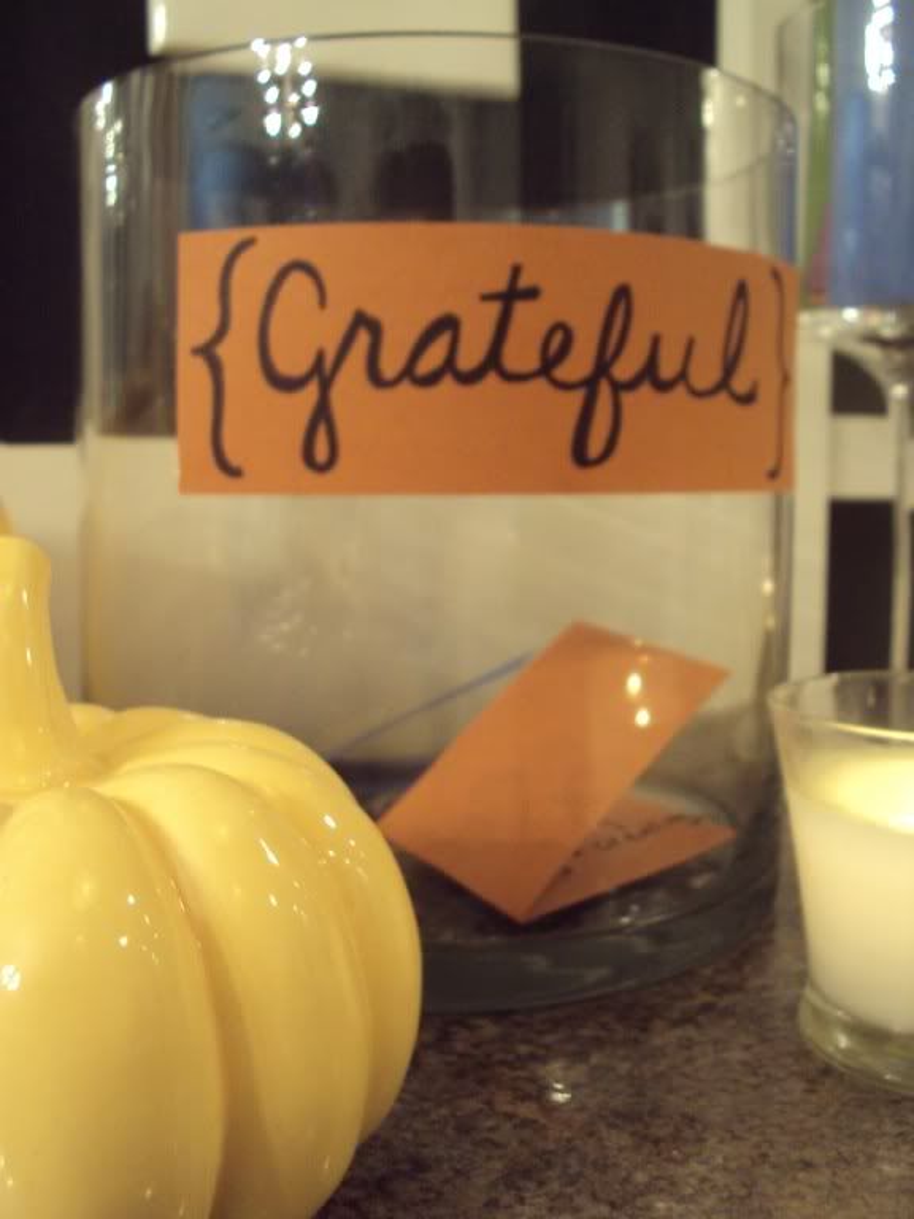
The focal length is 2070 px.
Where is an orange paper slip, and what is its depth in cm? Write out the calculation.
Location: (481, 361)
Edge pixels: (176, 356), (791, 370)
Size in the image = √((791 − 176)² + (370 − 356)²) = 615 px
Physical size ≈ 12.6 cm
Depth = focal length × physical size ÷ size in the image = 2070 × 12.6 ÷ 615 = 42.4 cm
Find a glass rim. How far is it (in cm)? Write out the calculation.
Location: (453, 35)
Edge pixels: (97, 86), (783, 99)
Size in the image = √((783 − 97)² + (99 − 86)²) = 686 px
Physical size ≈ 15.2 cm
Depth = focal length × physical size ÷ size in the image = 2070 × 15.2 ÷ 686 = 45.9 cm
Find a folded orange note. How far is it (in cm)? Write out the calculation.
Location: (559, 776)
Edge pixels: (448, 875), (702, 662)
Size in the image = √((702 − 448)² + (875 − 662)²) = 331 px
Physical size ≈ 7.3 cm
Depth = focal length × physical size ÷ size in the image = 2070 × 7.3 ÷ 331 = 45.7 cm
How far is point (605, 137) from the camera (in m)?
0.452
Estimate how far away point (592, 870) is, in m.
0.454
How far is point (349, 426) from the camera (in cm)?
42.1
